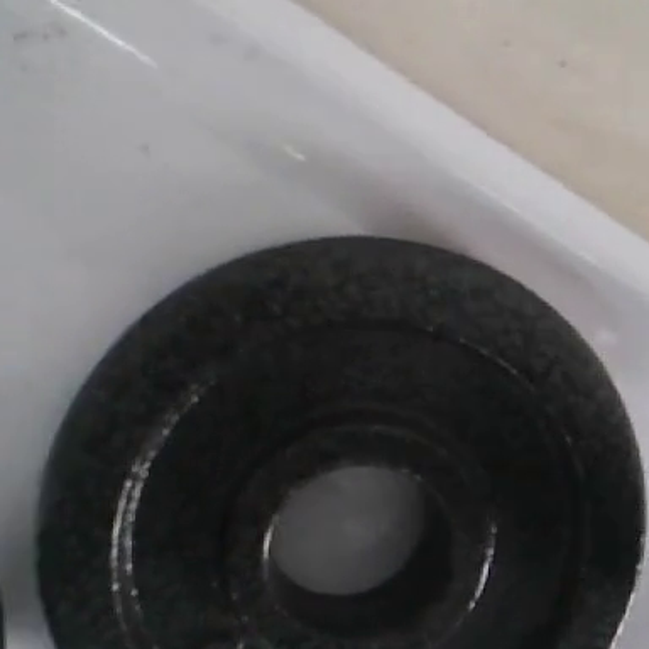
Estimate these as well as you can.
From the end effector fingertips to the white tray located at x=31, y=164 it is 0.078 meters.
